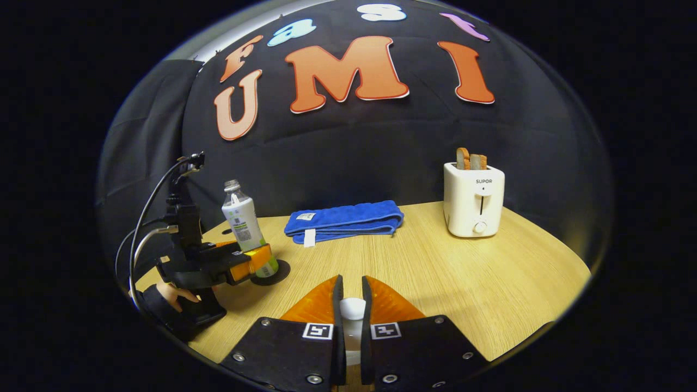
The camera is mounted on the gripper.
Camera distance of the cream toaster near [474, 207] in centimetres? Format: JSON Answer: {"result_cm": 29.1}
Camera-to-pixel [444, 111] range in centimetres? Format: JSON Answer: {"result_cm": 41.4}
Looking at this photo, is the folded blue towel near [346, 220] or the wooden table near [463, 283] farther from where the picture was taken? Format: JSON Answer: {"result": "folded blue towel"}
Need depth of the bottle near [242, 218] from the camera. (in centimetres) Format: JSON Answer: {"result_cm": 24.2}
